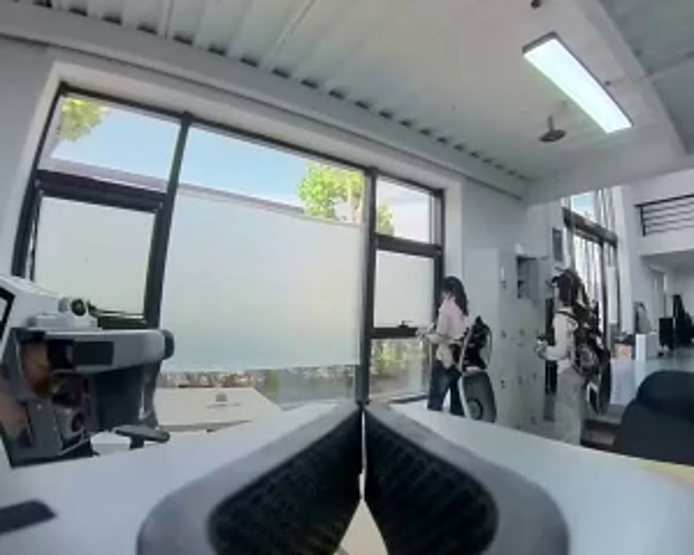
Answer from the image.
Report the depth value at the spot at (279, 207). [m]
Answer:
2.704m
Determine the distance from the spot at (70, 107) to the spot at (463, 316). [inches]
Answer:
127.4in
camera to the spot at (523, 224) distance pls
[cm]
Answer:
389.0cm
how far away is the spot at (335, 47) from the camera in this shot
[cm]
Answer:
192.3cm
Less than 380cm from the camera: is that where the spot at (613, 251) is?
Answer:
No
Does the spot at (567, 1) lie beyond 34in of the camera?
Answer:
Yes
